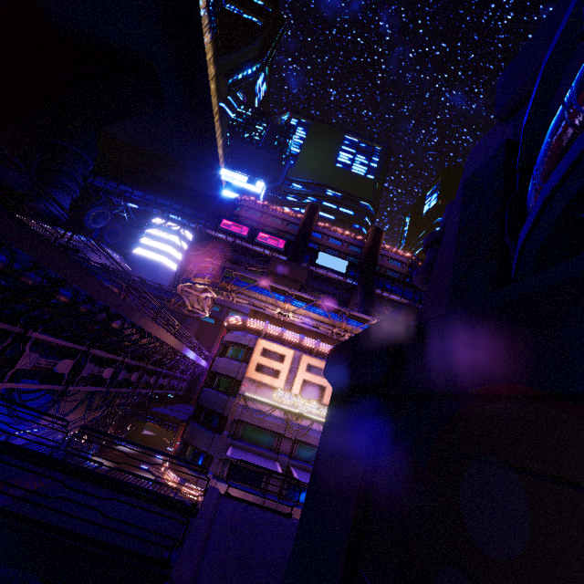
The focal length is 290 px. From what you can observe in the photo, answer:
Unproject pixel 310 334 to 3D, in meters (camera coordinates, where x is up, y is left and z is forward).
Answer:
(-4.53, -2.00, 31.17)

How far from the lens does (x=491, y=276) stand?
4.80 m

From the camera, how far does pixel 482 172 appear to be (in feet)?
20.4

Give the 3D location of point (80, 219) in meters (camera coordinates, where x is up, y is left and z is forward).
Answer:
(16.43, 47.84, 66.12)

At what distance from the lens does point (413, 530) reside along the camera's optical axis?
3152 millimetres

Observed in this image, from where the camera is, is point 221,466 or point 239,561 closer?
point 239,561

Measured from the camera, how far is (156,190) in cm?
7119

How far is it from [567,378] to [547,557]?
1.16 m

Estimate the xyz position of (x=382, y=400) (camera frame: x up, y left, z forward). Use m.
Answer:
(-1.77, -1.49, 4.79)

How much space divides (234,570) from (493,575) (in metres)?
6.52

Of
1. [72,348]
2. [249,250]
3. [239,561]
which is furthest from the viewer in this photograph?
[249,250]

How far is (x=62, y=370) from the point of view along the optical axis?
15188 mm

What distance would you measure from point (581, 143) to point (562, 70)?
1939 mm

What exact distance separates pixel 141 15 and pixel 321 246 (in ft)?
170

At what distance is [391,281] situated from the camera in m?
60.2

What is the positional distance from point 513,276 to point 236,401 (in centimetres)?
2422

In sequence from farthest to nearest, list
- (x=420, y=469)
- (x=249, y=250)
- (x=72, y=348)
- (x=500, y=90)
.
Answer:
(x=249, y=250)
(x=72, y=348)
(x=500, y=90)
(x=420, y=469)

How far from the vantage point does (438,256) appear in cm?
928

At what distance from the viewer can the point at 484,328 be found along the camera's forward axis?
2932mm

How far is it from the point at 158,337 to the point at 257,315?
38.0 ft

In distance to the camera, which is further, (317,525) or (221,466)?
(221,466)

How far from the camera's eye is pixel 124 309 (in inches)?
603

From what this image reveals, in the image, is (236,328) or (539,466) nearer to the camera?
(539,466)
